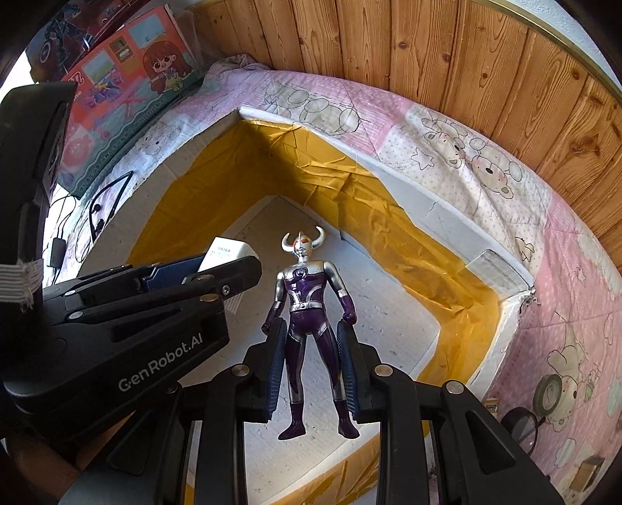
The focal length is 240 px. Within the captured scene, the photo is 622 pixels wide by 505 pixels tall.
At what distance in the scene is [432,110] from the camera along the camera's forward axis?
273 millimetres

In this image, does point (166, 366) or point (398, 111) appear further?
point (398, 111)

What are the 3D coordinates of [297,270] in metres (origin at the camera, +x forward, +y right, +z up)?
(0.125, -0.007, -0.004)

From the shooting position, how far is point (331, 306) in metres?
0.20

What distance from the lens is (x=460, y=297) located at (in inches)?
5.29

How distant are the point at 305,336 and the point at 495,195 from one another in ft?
0.92

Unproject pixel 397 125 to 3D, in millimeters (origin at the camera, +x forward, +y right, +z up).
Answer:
(270, 116, 186)

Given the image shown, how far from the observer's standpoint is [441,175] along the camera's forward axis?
238mm

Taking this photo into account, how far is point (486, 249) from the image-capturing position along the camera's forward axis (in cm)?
8.7

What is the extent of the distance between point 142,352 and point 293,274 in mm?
87

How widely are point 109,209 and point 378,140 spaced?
466mm

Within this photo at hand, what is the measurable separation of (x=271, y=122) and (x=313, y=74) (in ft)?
1.04

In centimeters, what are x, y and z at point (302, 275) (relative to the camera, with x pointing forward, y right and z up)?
(12.3, -0.4, -0.6)

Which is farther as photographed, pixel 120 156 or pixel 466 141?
pixel 120 156

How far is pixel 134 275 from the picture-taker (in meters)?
0.11

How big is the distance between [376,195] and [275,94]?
13.32 inches

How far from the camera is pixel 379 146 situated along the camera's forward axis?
0.865 feet

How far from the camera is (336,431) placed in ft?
0.54

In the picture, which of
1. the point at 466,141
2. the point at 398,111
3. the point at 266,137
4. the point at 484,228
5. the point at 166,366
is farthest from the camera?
the point at 398,111

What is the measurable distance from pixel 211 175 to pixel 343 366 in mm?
173

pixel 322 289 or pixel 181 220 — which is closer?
pixel 322 289

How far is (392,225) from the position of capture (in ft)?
0.46

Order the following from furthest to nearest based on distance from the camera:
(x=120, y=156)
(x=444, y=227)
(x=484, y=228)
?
(x=120, y=156)
(x=484, y=228)
(x=444, y=227)
